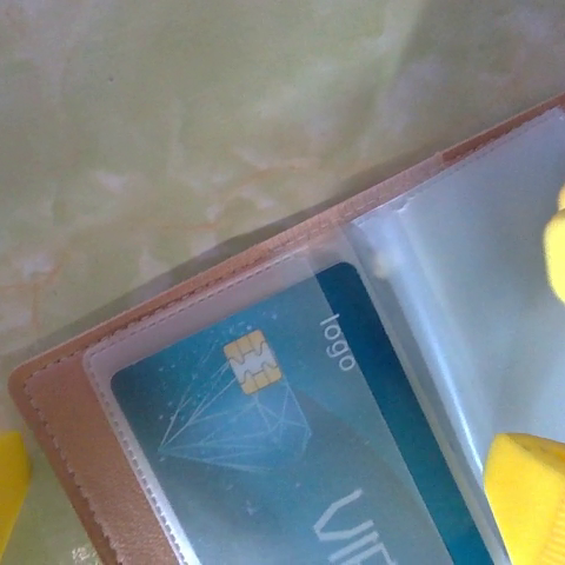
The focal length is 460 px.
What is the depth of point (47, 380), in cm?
9.6
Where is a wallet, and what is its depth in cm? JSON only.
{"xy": [300, 406], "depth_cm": 9.5}
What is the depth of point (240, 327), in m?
0.095
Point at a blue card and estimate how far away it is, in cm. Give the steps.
Location: (279, 429)
Edge pixels: (177, 522), (419, 410)
Size in the image = √((419 − 177)² + (522 − 410)²) = 267 px
Actual size ≈ 5.5 cm
Depth = focal length × actual size ÷ size in the image = 460 × 5.5 ÷ 267 = 9.5 cm
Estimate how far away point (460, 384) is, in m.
0.099
